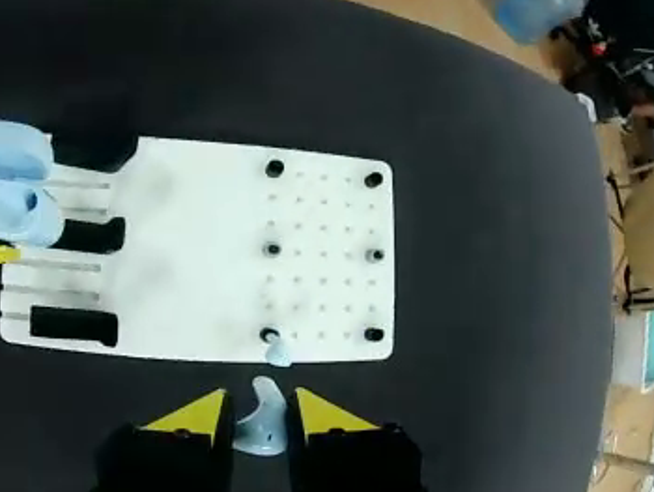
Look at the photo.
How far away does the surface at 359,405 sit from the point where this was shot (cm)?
approx. 29.4 cm
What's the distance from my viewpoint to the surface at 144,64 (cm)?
approx. 27.5 cm
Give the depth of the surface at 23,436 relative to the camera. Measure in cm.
approx. 20.1 cm
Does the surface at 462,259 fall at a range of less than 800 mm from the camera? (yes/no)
yes
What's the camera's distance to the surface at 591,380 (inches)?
approx. 15.8 in
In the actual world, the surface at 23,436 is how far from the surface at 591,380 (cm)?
approx. 59.6 cm
